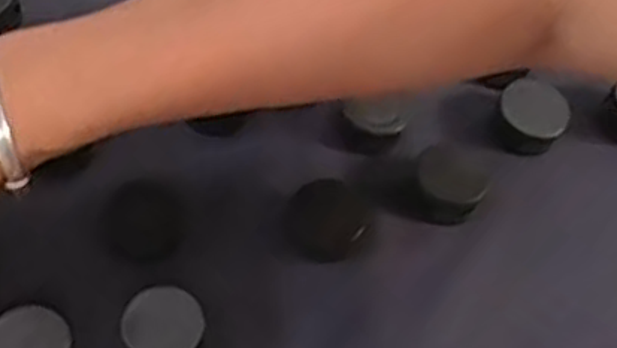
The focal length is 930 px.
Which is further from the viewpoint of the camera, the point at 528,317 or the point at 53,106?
the point at 528,317

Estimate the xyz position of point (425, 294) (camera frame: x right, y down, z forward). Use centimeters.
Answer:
(5.0, 5.2, 40.5)

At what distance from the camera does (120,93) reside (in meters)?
0.330

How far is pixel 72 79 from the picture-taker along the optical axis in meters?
0.326

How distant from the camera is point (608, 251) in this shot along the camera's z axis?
42.6 cm

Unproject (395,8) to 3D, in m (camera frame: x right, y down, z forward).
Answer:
(0.029, -0.055, 0.314)

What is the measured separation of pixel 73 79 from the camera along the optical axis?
32.6 centimetres

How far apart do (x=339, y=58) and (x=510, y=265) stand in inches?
5.61

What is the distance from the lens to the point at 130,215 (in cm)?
39.9

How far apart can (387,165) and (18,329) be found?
0.183 m

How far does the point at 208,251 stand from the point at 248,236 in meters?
0.019

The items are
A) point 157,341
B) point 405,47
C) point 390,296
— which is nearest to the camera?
point 405,47

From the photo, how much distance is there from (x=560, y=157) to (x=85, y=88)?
230 mm

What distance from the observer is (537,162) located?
442mm

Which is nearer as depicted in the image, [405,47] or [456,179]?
[405,47]

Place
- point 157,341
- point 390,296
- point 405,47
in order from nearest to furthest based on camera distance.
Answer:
point 405,47, point 157,341, point 390,296

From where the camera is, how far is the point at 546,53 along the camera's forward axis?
353 millimetres

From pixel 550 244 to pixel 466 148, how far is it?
2.23 inches

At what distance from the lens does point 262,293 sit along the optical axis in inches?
15.27

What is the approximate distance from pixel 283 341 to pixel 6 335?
0.361 feet

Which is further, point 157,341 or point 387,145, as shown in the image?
point 387,145

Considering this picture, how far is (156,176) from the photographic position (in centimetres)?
41.1

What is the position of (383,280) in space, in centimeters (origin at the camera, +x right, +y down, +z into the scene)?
(3.2, 4.6, 40.4)
